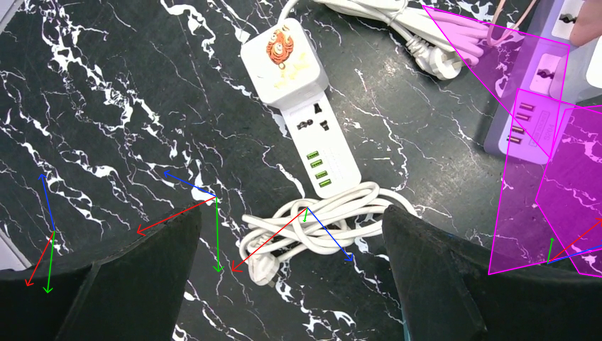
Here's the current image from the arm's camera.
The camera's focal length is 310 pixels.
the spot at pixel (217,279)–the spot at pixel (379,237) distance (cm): 20.0
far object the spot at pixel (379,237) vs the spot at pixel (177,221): spot at pixel (379,237)
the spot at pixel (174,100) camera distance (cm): 36.7
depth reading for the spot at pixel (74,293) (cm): 6.5
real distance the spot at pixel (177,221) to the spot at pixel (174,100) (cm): 28.7
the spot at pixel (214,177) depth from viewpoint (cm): 36.5
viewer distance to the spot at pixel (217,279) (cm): 37.4
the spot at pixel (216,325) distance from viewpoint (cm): 37.9
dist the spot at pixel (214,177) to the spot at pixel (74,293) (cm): 30.5
